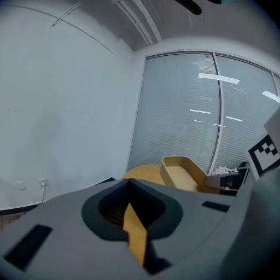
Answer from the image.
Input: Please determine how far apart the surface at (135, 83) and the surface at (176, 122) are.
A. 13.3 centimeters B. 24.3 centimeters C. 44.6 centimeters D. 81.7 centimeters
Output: D
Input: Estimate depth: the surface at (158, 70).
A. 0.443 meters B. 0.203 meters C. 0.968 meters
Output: C
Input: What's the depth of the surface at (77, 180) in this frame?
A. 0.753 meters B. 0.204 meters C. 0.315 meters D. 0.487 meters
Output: A
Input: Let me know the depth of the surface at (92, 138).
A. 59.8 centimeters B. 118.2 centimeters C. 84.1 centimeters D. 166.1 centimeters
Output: C
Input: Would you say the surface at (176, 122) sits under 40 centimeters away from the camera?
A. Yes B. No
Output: B
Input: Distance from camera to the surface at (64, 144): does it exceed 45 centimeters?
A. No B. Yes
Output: B
